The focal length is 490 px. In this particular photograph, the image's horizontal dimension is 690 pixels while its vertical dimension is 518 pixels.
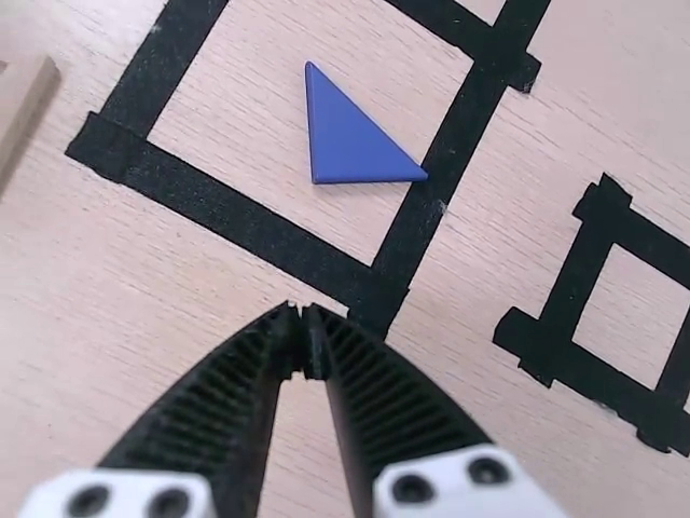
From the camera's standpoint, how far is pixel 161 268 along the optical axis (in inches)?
7.25

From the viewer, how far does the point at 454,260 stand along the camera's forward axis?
209 millimetres

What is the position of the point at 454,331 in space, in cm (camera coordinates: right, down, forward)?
(4.9, 3.3, 20.7)

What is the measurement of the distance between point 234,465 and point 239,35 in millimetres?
167

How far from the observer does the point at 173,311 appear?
184mm

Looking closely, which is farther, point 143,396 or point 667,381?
point 667,381

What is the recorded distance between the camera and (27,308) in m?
0.174

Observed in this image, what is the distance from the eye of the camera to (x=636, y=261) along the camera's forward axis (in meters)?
0.228

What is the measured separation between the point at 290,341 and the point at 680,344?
0.204 meters

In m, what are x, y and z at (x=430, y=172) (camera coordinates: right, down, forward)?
(0.039, -0.034, 0.209)

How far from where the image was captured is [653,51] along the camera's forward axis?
236mm

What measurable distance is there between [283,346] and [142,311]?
87 mm

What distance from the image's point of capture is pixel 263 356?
11.0 cm

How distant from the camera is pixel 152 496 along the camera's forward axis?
0.239ft

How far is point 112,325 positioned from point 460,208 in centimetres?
14.6

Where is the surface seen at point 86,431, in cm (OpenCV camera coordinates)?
(-9.0, 6.4, 17.6)

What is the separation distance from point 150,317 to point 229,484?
0.383 feet

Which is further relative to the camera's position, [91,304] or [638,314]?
[638,314]

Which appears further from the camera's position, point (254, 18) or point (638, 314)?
point (638, 314)

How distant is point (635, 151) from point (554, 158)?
0.043 m

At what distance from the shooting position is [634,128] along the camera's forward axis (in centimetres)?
23.1
